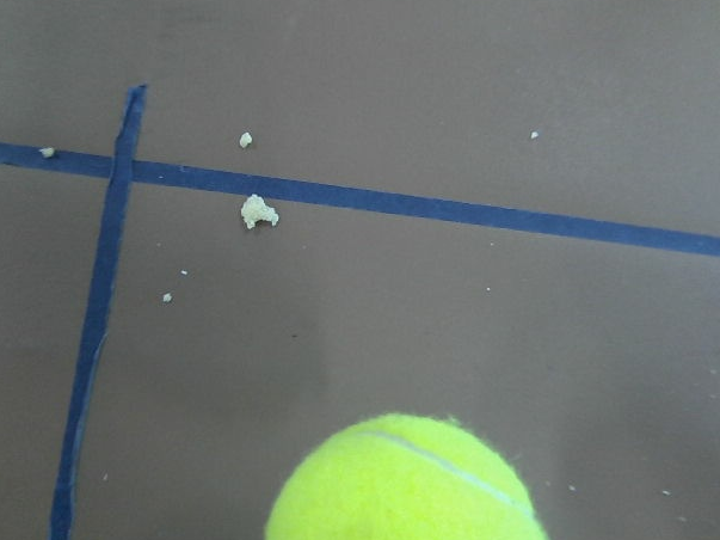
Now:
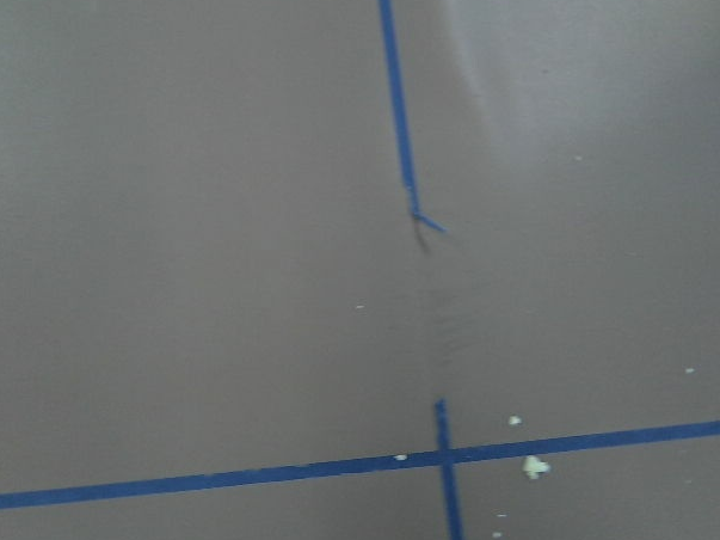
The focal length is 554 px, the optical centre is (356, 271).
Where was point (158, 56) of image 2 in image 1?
out of view
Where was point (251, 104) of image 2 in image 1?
out of view
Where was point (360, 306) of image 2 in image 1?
out of view
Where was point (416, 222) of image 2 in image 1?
out of view
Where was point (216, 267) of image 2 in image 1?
out of view
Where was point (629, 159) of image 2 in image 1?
out of view
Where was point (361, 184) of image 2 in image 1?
out of view
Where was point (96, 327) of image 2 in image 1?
out of view
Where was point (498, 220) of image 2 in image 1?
out of view
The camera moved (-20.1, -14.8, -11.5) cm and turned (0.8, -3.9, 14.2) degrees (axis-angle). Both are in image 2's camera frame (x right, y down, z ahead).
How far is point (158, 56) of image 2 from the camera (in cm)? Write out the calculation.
Same point in image 1: out of view, so can't triangulate
Estimated depth ≈ 43.9 cm
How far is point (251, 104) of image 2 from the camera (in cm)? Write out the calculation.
Same point in image 1: out of view, so can't triangulate
Estimated depth ≈ 43.3 cm
